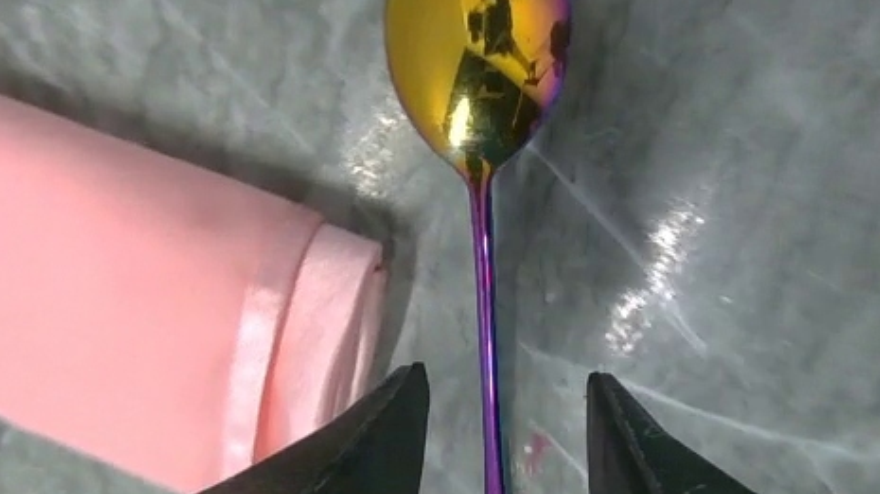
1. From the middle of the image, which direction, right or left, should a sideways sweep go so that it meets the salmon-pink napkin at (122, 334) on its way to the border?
Left.
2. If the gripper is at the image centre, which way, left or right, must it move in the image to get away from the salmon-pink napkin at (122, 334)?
Right.
